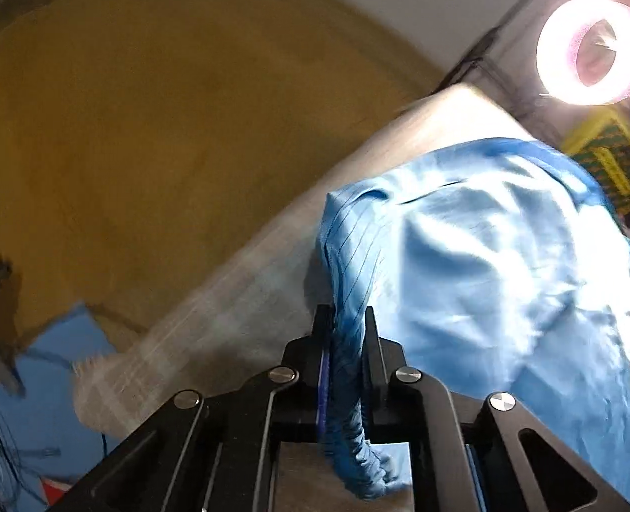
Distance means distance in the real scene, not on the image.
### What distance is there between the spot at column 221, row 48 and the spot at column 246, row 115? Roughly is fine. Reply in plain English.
It's about 12 inches.

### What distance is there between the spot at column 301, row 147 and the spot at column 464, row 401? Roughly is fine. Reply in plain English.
It's about 25 inches.

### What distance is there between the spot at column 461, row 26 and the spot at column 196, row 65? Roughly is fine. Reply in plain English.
It's about 47 inches.

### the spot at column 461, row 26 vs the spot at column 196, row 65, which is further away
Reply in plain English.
My answer is the spot at column 461, row 26.

